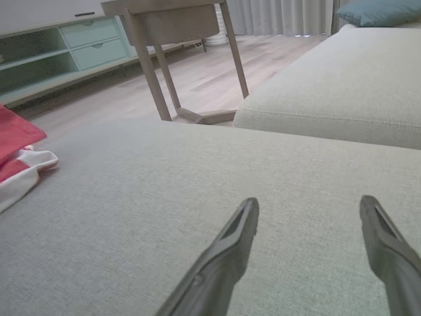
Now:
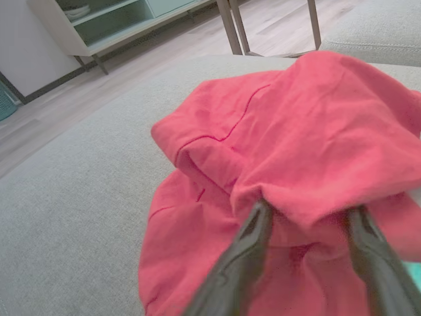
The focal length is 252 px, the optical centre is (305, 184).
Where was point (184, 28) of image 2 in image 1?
[113, 82]
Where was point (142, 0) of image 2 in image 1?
[67, 53]
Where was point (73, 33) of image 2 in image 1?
out of view
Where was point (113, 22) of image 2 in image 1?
[30, 73]
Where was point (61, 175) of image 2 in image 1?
out of view
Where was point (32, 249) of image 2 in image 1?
out of view
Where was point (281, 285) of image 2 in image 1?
out of view
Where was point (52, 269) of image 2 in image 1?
out of view
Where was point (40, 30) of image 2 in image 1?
out of view
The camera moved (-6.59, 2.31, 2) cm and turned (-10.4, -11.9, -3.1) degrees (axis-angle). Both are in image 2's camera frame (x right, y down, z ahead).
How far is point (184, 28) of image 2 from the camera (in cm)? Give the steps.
Match in image 1: (113, 82)
Lens distortion: too large to triangulate
Estimated depth ≈ 217.3 cm
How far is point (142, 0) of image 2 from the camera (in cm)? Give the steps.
Match in image 1: (67, 53)
Lens distortion: too large to triangulate
Estimated depth ≈ 176.9 cm
